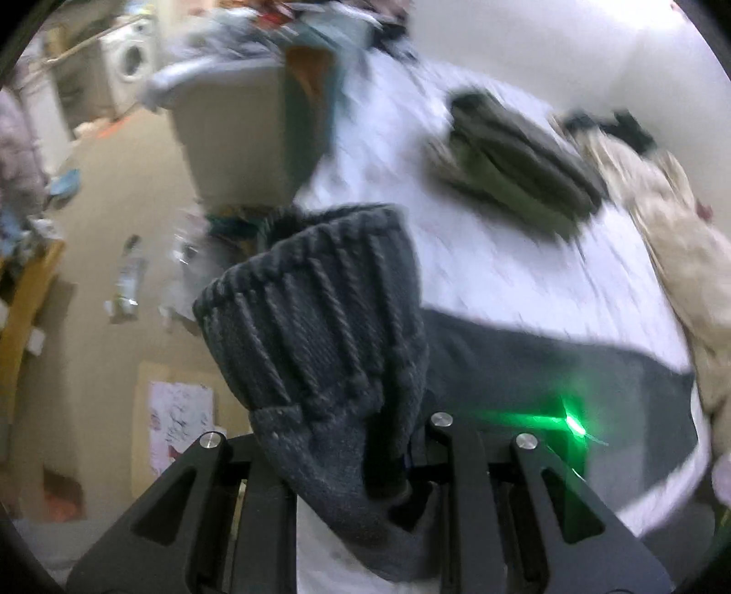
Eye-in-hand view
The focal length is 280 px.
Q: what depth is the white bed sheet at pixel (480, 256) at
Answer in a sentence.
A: Relative to the camera, the white bed sheet at pixel (480, 256) sits at a depth of 37.0 centimetres.
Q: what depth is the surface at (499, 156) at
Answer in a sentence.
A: Relative to the camera, the surface at (499, 156) sits at a depth of 33.2 centimetres.
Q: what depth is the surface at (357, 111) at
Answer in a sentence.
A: Relative to the camera, the surface at (357, 111) sits at a depth of 44.8 centimetres.
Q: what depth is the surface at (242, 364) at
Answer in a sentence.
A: Relative to the camera, the surface at (242, 364) sits at a depth of 6.7 centimetres.
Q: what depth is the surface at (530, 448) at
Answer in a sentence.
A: Relative to the camera, the surface at (530, 448) sits at a depth of 6.3 centimetres.
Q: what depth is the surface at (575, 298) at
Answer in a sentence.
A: Relative to the camera, the surface at (575, 298) sits at a depth of 37.7 centimetres.
